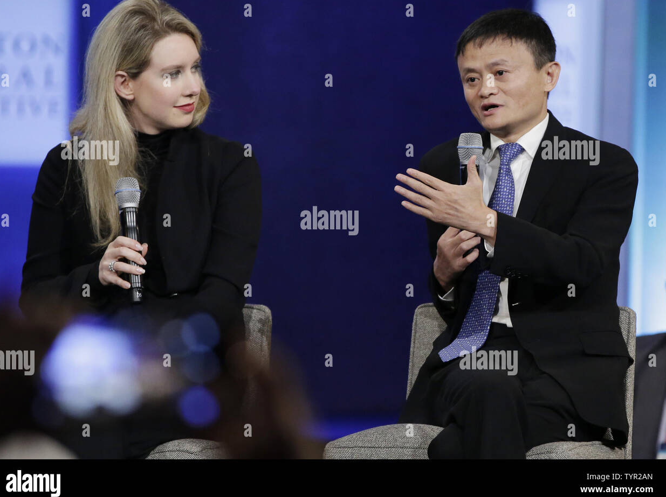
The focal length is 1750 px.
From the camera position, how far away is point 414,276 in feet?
24.3

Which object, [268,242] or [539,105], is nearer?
[539,105]

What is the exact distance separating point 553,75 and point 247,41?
5.91 ft

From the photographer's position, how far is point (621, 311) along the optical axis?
5.46m

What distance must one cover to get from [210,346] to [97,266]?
1.40ft

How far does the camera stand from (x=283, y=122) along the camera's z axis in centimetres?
722

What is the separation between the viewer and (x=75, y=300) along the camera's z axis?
216 inches

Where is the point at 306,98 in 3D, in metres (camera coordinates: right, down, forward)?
(-0.11, -0.62, 7.22)

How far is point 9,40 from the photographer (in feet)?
22.6

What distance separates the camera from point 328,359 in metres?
7.21

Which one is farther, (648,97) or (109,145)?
(648,97)

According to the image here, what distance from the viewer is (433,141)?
288 inches

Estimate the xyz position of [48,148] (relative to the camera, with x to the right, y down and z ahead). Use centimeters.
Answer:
(-115, -40, 706)

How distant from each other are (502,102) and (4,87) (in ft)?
7.58

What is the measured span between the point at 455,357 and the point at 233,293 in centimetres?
72

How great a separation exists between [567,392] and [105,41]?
1990mm

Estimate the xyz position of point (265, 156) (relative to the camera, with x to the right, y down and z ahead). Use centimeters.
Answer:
(-28, -38, 724)

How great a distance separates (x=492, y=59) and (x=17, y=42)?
2181 mm

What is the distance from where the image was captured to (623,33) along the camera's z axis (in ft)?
22.8

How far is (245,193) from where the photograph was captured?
5769 millimetres

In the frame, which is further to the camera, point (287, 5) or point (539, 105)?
point (287, 5)
